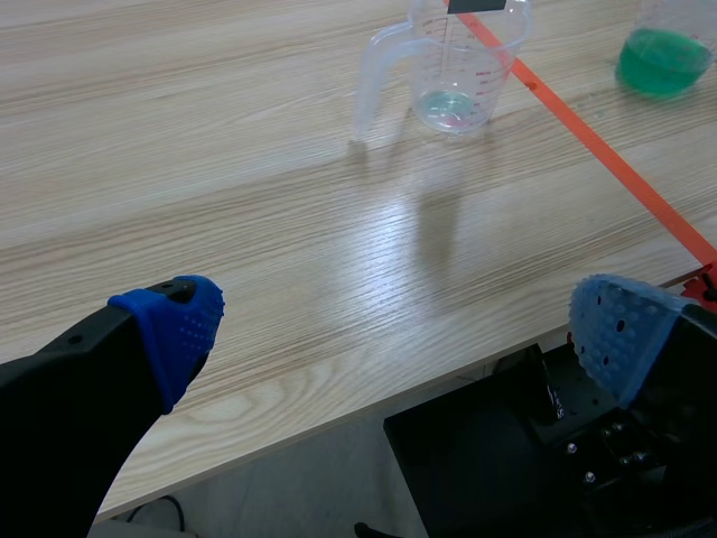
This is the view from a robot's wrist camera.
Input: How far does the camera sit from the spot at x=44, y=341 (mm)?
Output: Seen from the camera, the spot at x=44, y=341 lies at a depth of 276 millimeters.
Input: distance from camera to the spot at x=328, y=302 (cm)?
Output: In camera coordinates, the spot at x=328, y=302 has a depth of 29.6 centimeters.
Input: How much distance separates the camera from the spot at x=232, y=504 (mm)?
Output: The spot at x=232, y=504 sits 834 millimeters from the camera.
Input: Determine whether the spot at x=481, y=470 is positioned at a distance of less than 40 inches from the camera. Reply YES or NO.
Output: YES
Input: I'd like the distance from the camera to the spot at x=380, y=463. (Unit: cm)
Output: The spot at x=380, y=463 appears at a camera distance of 87.9 centimeters.
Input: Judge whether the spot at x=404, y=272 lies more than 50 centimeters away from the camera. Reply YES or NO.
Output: NO
